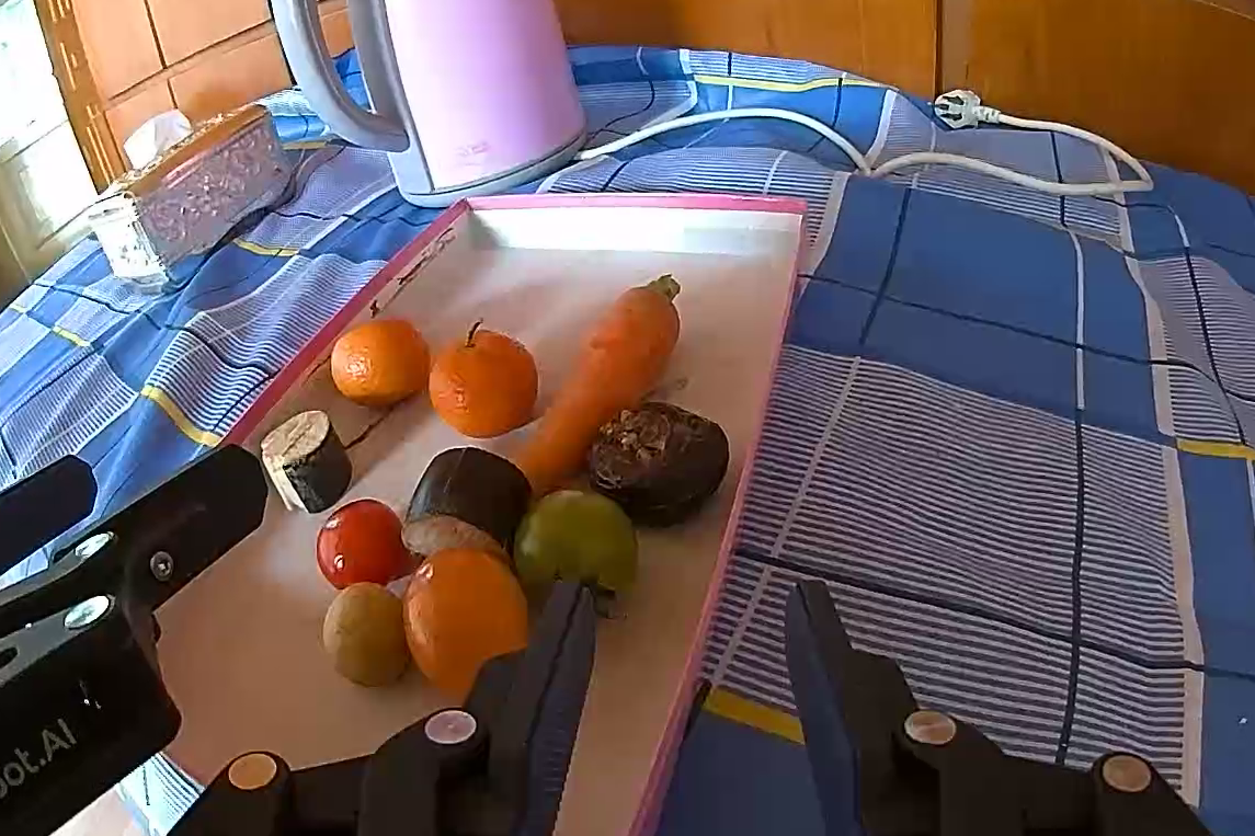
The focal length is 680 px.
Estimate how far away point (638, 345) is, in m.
0.232
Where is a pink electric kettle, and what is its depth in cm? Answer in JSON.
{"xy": [441, 27], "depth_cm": 33.1}
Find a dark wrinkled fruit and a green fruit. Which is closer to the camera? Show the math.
Dark wrinkled fruit: at (660, 462), depth: about 19.0 cm
Green fruit: at (578, 545), depth: about 16.7 cm
Depths: 16.7 < 19.0
Closer to the camera: green fruit
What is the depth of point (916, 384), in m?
0.246
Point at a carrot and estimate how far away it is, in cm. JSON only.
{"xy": [607, 373], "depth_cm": 22.4}
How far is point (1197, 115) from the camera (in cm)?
36.1
